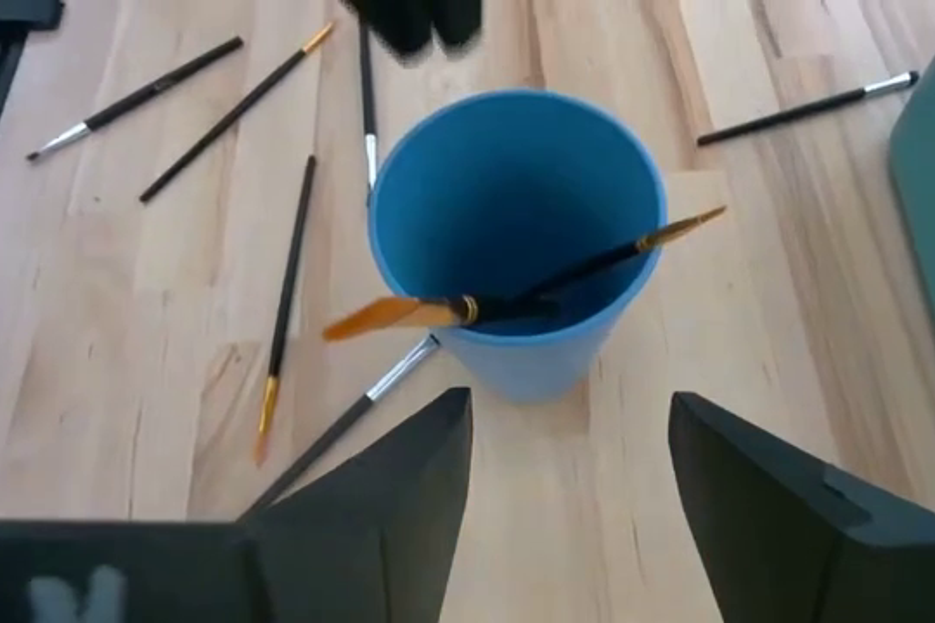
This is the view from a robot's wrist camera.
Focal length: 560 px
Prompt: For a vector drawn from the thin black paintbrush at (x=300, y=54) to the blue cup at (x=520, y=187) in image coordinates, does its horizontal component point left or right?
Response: right

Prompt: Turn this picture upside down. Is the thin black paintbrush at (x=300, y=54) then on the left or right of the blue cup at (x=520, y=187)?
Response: right

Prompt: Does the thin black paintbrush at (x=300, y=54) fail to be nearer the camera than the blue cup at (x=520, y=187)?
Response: yes

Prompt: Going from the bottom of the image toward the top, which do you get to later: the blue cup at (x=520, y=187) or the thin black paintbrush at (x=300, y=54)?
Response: the thin black paintbrush

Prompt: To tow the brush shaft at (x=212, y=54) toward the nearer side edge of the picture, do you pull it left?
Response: yes

